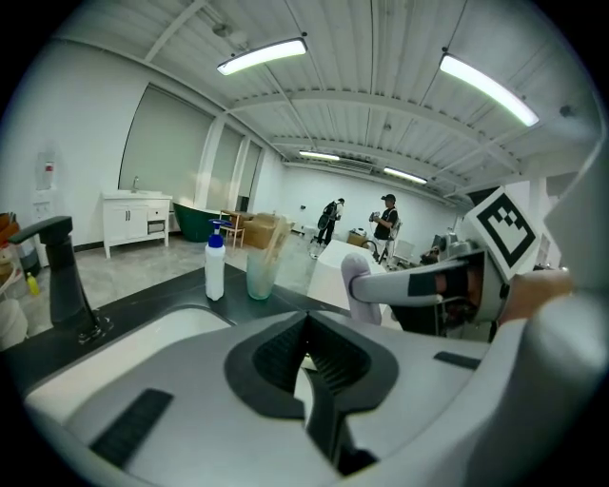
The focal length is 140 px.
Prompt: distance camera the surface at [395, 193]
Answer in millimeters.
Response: 3861 millimeters

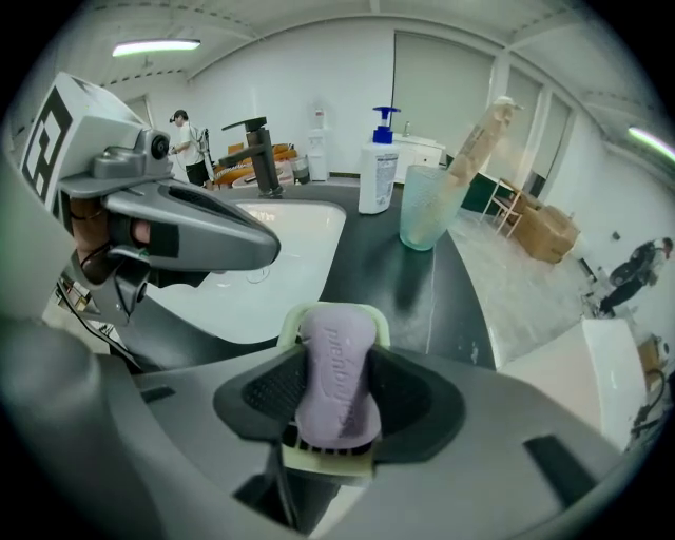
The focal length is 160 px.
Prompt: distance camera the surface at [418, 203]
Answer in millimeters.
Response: 163 millimeters

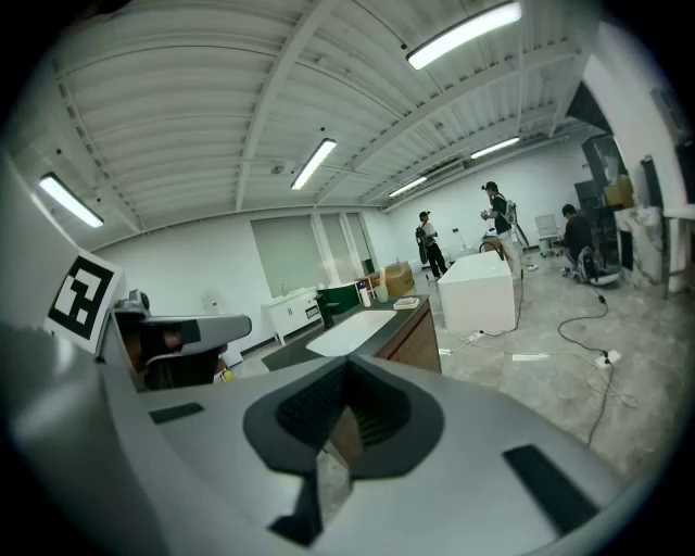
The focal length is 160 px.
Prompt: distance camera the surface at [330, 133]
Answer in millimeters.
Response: 1800 millimeters

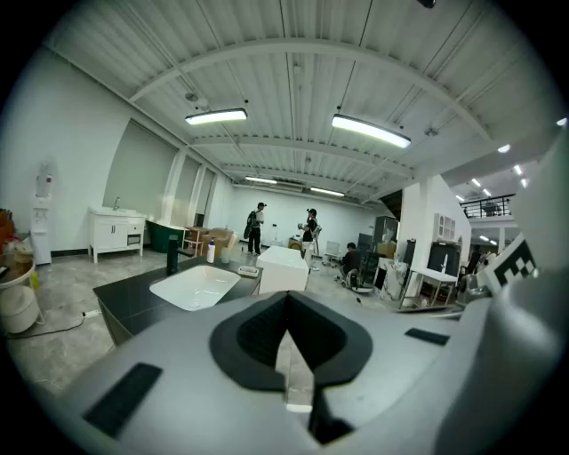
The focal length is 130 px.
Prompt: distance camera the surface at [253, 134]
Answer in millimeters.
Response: 2419 millimeters

